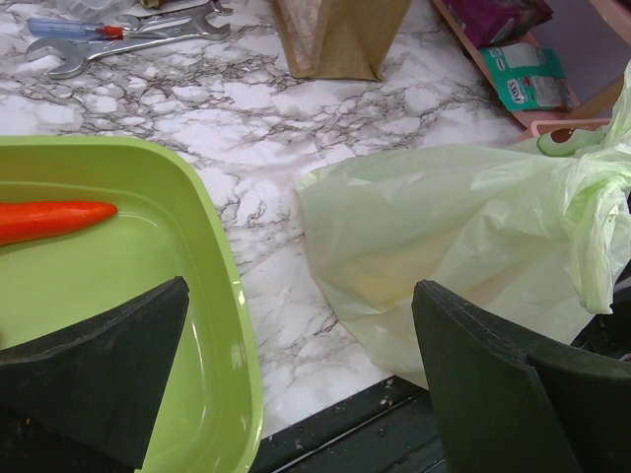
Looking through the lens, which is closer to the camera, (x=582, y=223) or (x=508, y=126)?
(x=582, y=223)

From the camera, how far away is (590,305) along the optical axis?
17.6 cm

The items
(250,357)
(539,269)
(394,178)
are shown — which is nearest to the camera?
(539,269)

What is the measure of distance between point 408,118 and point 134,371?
529 mm

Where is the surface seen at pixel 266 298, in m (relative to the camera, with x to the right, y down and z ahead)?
(-0.050, 0.056, 0.379)

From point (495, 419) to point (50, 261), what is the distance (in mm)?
356

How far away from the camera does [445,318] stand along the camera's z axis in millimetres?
112

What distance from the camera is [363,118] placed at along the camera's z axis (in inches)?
20.48

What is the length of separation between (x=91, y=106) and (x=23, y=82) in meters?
0.062

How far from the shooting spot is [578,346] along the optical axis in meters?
0.493

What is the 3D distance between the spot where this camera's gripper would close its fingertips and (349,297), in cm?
23.7

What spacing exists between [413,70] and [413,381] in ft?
1.531

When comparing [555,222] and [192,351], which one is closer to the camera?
[555,222]

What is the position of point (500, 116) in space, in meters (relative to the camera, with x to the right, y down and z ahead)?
(0.303, -0.207, 0.638)

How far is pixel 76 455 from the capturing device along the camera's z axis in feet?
0.260

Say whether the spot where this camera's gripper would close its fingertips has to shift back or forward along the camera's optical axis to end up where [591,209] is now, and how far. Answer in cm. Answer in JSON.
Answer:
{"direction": "forward", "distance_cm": 4.5}

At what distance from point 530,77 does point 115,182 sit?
623mm

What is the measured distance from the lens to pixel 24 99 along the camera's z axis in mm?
367

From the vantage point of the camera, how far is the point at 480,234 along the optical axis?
0.825 ft

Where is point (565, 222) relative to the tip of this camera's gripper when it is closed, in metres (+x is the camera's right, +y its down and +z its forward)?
(0.138, -0.029, 0.055)

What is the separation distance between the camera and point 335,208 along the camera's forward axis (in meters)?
0.347

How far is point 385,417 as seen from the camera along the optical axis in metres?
0.377

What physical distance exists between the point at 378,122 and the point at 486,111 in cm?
22.4

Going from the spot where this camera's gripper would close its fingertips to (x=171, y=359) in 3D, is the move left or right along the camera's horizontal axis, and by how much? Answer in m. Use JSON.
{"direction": "left", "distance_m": 0.044}

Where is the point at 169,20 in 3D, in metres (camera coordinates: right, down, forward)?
(-0.180, -0.267, 0.461)

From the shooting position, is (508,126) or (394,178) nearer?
(394,178)

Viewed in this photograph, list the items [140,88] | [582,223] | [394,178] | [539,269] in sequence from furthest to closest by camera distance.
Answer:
1. [140,88]
2. [394,178]
3. [539,269]
4. [582,223]
